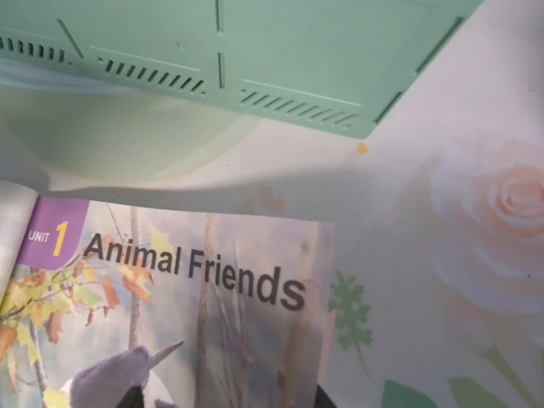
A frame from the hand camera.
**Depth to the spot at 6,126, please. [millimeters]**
~154 mm

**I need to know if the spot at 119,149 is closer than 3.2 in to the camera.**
nope

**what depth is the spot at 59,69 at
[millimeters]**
~164 mm

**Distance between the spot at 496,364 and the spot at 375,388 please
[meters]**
~0.060 m

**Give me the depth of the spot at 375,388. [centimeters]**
~15.4 cm

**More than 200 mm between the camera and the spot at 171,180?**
nope

